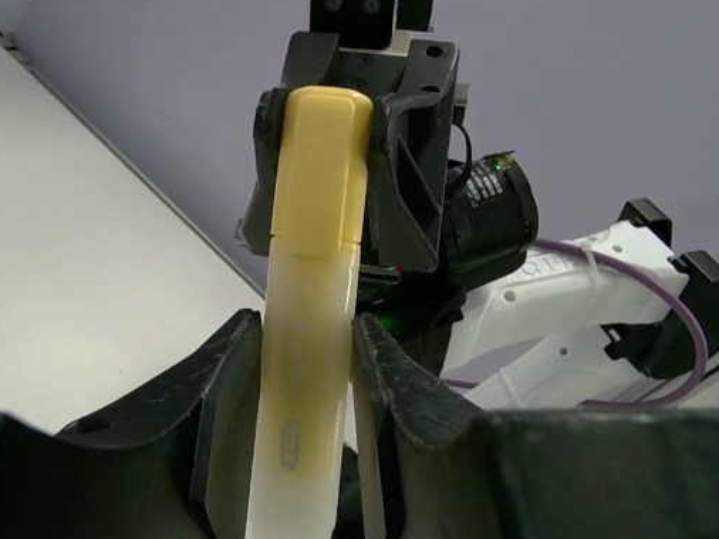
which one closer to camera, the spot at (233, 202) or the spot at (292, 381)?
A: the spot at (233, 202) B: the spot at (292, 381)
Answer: B
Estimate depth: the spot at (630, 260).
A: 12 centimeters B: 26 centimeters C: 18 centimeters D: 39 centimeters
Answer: D
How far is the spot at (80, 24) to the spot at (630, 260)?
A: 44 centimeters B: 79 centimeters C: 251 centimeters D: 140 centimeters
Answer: B
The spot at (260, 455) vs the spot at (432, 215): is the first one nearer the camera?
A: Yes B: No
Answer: A
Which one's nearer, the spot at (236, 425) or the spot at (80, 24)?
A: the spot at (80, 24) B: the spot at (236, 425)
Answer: B
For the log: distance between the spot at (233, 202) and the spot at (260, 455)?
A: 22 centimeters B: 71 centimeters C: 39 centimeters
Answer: B
